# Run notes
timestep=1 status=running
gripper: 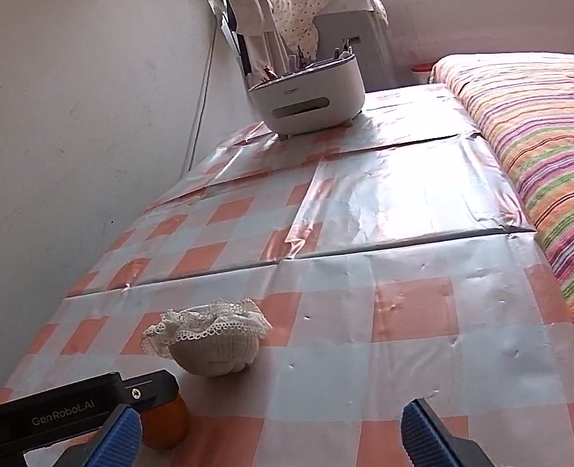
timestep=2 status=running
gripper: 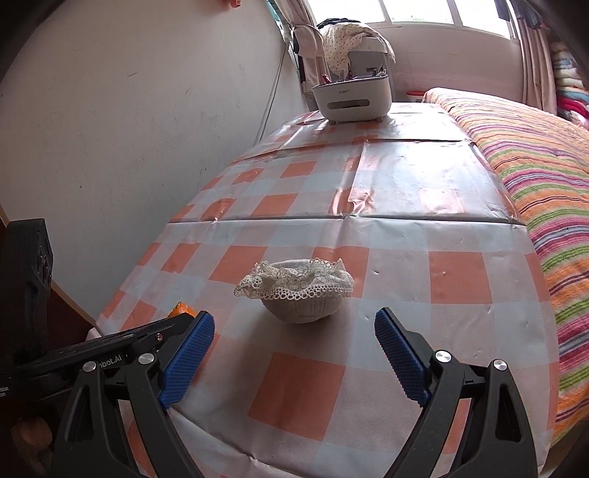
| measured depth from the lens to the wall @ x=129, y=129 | 17 inches. |
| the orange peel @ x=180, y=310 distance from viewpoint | 7 inches. |
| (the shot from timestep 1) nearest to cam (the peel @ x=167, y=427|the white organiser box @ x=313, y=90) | The peel. |
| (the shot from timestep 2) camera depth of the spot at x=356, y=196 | 11 inches. |
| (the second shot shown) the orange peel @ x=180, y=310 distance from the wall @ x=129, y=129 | 23 inches. |
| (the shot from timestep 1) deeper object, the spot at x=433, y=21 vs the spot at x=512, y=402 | The spot at x=433, y=21. |
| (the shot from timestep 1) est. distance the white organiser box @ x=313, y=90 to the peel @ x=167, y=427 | 23 inches. |
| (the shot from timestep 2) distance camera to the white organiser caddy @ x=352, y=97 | 18 inches. |
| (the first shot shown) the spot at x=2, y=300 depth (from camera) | 20 inches. |
